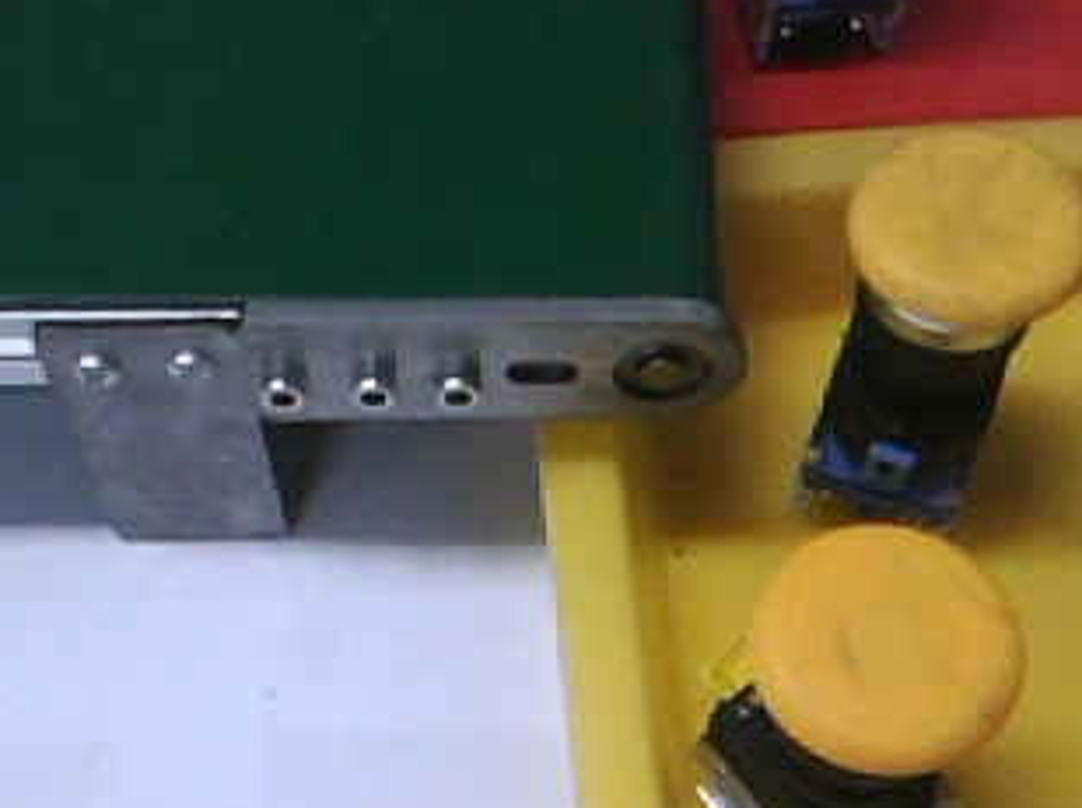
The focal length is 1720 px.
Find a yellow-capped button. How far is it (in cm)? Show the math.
Pixel: (880, 641)
Endpoints: (751, 650), (1020, 650)
Span in the image = 1020 - 751 = 269 px
Actual span ≈ 3.7 cm
Distance from the camera = focal length · actual span / span in the image = 1720 · 3.7 / 269 = 23.7 cm
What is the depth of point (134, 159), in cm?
28.8
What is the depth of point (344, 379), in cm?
28.2
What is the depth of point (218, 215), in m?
0.28
